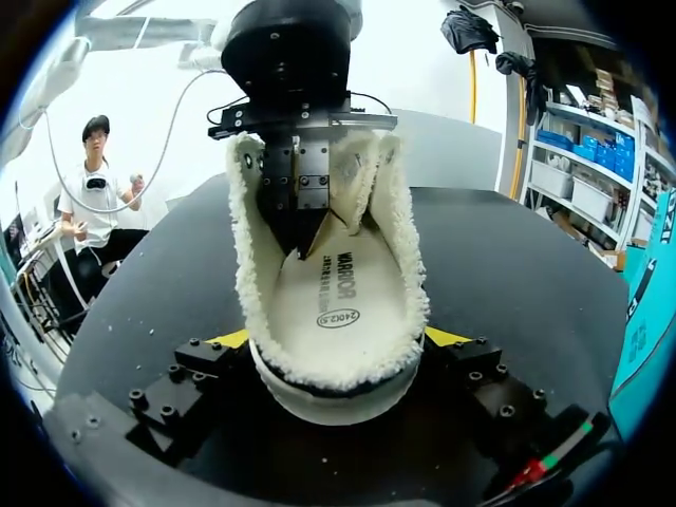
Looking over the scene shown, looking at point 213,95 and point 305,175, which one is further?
point 213,95

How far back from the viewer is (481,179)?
394 millimetres

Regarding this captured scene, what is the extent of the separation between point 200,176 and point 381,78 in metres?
1.43

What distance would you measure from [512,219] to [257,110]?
1.190 ft

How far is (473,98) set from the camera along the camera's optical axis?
41.30 inches

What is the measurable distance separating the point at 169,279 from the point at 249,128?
143 millimetres

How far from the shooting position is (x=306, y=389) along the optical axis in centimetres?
5.6

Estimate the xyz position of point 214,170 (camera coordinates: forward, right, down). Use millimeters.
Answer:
(1262, -868, -556)

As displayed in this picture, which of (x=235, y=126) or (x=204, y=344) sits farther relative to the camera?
(x=235, y=126)

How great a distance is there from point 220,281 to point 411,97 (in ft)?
5.48

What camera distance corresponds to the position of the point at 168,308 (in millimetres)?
122

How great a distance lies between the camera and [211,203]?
1.078ft

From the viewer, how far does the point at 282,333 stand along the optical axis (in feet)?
0.28

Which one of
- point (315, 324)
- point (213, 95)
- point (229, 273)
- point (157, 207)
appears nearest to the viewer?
point (315, 324)

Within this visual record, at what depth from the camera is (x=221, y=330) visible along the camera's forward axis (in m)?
0.11

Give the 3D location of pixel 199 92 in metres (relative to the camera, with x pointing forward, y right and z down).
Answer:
(0.932, -0.933, -1.042)

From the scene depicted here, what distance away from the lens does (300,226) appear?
5.44 inches
